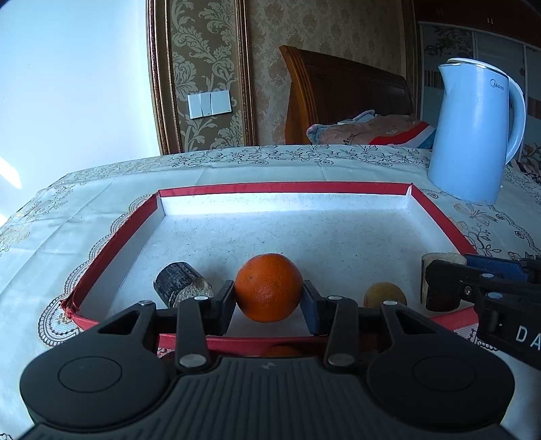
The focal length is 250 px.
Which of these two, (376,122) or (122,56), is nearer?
(122,56)

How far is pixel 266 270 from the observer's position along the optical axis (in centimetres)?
13.5

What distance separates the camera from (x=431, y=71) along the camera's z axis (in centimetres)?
237.6

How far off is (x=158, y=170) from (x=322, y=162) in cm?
32.5

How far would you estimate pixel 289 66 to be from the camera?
1010mm

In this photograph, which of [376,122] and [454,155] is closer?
[454,155]

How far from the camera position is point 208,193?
28.8cm

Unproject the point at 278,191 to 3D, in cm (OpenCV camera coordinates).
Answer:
(1.3, -3.8, 28.6)

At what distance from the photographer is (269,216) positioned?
0.28 meters

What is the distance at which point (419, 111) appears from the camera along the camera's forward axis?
2.62m

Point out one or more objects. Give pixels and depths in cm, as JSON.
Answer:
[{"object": "bench", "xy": [237, 163], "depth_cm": 46.7}, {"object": "red-rimmed tray", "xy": [284, 187], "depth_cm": 28.5}, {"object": "orange", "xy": [269, 288], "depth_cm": 12.9}, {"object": "red-edged tray", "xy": [284, 203], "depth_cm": 29.0}, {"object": "small yellow fruit", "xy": [383, 293], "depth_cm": 15.1}, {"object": "plain wall", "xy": [73, 85], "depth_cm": 53.3}]

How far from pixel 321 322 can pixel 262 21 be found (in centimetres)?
123.5

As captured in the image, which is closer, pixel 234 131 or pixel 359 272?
pixel 359 272

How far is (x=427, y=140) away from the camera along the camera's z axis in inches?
52.31

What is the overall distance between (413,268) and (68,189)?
640 millimetres

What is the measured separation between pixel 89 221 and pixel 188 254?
7.96 inches

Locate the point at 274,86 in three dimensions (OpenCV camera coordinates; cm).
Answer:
(3.1, -64.8, 106.1)

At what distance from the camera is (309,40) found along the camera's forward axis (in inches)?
43.00
